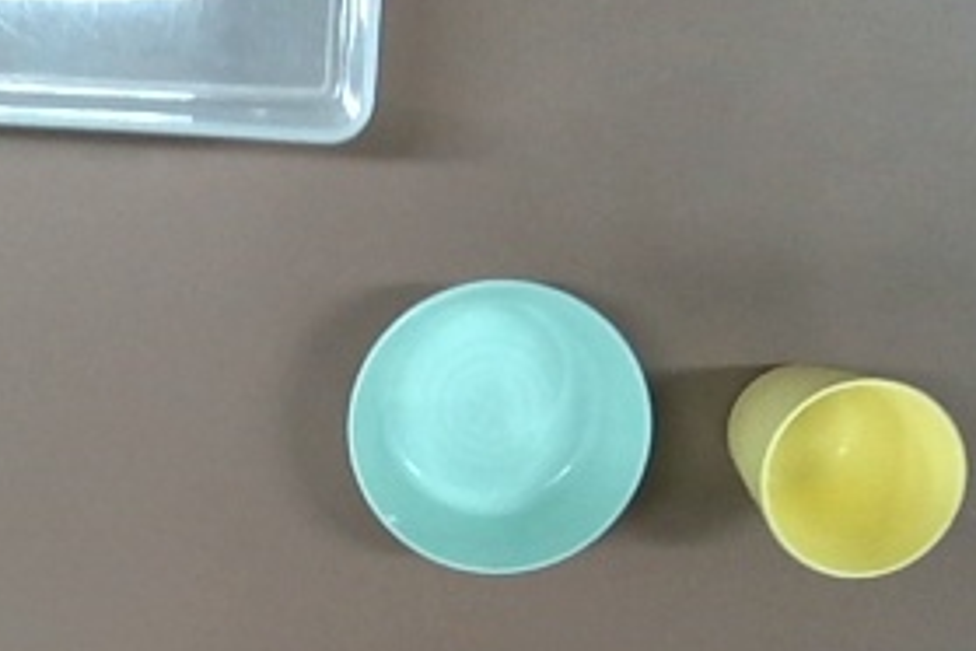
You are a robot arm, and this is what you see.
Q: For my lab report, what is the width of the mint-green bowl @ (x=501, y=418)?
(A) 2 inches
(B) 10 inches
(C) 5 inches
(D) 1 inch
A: (C) 5 inches
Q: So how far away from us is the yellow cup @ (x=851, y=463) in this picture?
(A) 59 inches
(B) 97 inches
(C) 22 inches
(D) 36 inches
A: (C) 22 inches
